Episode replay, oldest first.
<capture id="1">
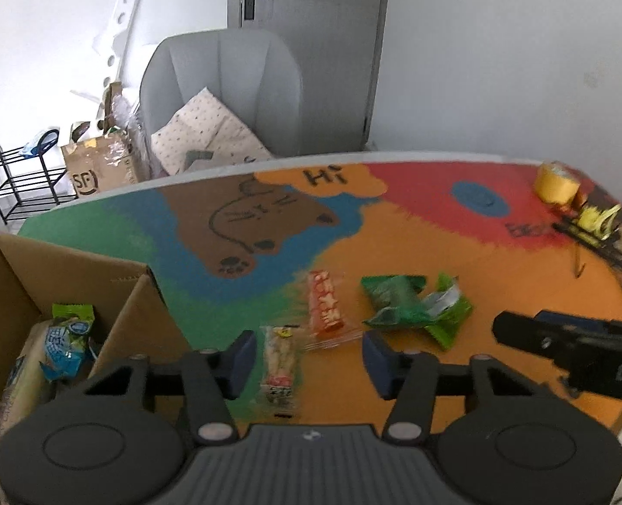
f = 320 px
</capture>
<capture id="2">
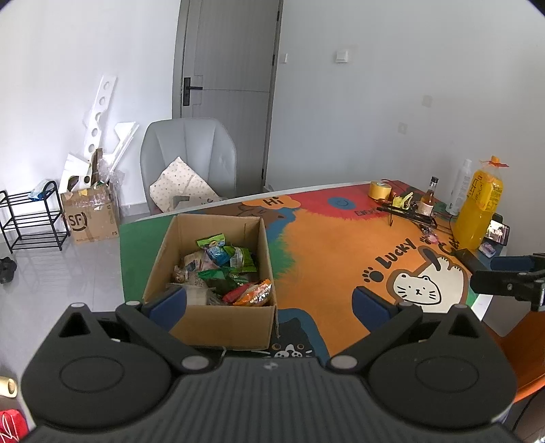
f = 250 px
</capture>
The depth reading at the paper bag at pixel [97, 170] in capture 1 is 135.6 cm.
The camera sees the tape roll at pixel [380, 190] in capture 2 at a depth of 82.1 cm.
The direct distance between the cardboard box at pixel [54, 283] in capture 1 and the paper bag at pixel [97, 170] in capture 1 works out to 158.5 cm.
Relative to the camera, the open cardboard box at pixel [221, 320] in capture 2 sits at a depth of 27.3 cm.
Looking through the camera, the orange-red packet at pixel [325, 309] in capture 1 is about 23.0 cm away.
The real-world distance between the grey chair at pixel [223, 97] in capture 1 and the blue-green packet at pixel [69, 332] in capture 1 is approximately 89.0 cm.
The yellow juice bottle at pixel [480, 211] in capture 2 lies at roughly 54.9 cm from the camera.
